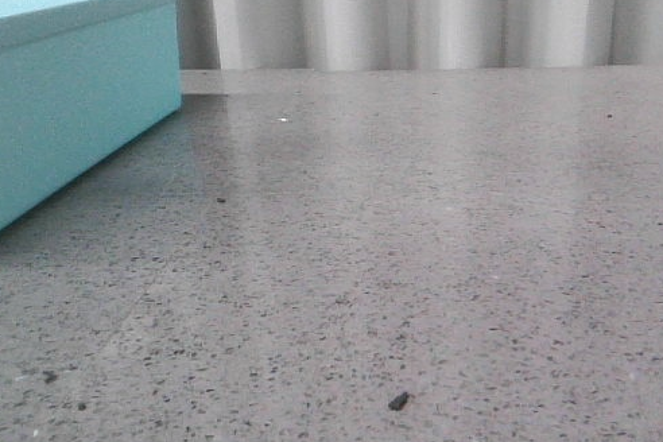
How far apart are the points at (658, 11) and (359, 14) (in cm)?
33.1
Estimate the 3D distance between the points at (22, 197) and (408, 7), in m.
0.531
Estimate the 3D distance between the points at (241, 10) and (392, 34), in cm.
16.8
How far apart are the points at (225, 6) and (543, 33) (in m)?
0.344
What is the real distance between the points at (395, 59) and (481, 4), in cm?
12.3
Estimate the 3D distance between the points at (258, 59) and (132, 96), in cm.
27.5
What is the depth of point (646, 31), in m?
0.752
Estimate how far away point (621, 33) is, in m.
0.782
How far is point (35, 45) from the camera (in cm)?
35.3
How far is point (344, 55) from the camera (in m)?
0.716
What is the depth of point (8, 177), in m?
0.334
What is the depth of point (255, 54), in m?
0.731
